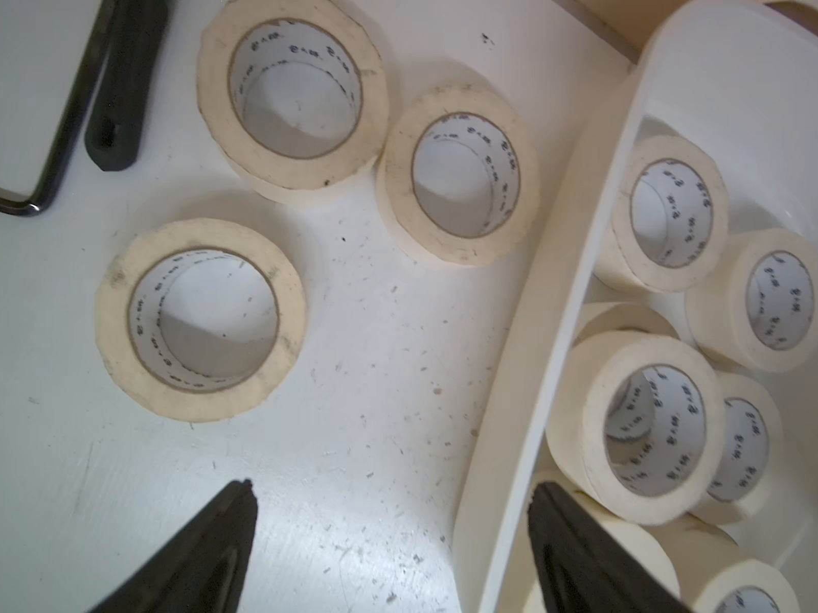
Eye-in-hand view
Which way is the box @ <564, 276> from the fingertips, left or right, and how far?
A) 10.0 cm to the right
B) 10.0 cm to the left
A

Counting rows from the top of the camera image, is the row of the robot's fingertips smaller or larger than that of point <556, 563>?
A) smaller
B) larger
A

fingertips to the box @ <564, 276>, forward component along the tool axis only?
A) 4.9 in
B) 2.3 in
A

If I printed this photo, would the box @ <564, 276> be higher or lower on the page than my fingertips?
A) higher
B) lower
A

